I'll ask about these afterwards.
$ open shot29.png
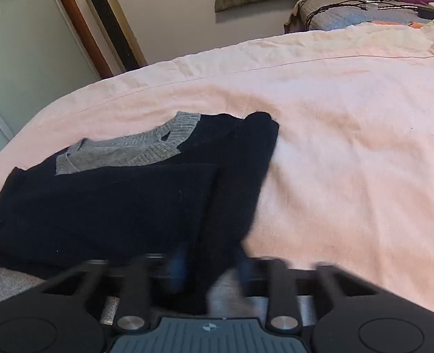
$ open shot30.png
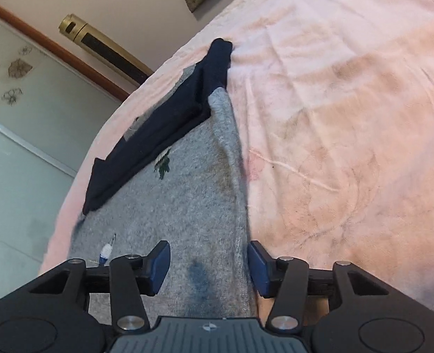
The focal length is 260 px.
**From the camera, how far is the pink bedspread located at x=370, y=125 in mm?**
approx. 126 millimetres

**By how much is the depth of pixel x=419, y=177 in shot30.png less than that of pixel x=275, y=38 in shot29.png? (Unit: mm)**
320 millimetres

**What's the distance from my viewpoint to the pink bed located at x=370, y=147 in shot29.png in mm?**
approx. 171 millimetres

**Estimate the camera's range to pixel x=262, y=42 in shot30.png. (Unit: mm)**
approx. 286 millimetres

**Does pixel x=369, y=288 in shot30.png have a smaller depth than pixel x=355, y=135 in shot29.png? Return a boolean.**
true

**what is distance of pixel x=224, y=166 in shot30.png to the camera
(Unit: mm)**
approx. 213 millimetres

